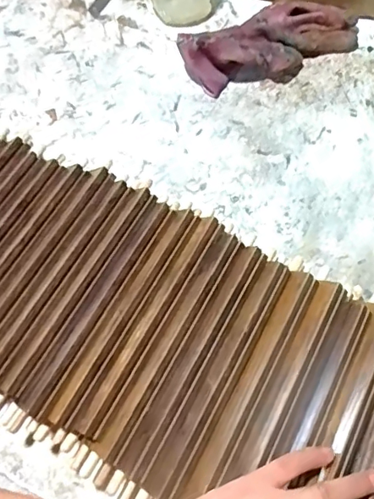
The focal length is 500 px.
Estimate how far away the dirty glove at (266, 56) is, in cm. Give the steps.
Edge pixels: (186, 73), (353, 18)
Actual size ≈ 18.7 cm
Apparent size = √((353 - 186)² + (73 - 18)²) = 176 px
Distance = focal length · actual size / apparent size = 500 · 18.7 / 176 = 53.1 cm
